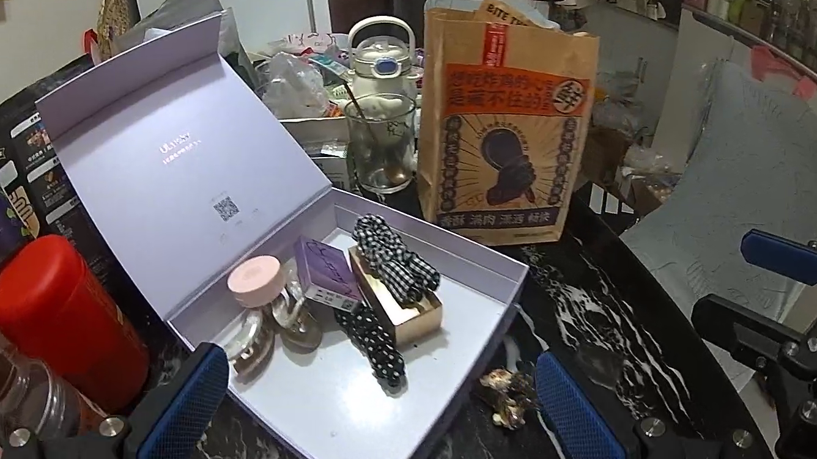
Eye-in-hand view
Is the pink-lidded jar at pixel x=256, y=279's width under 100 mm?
yes
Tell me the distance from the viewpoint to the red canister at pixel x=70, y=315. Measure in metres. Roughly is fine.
Roughly 0.21 m from the viewpoint.
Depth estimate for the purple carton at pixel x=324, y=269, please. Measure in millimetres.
It's roughly 325 mm from the lens.
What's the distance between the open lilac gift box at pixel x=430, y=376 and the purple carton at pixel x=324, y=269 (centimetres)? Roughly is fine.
Around 13 cm.
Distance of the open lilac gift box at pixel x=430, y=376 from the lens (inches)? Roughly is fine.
Somewhere near 11 in.
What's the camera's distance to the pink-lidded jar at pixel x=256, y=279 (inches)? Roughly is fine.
12 in, roughly.
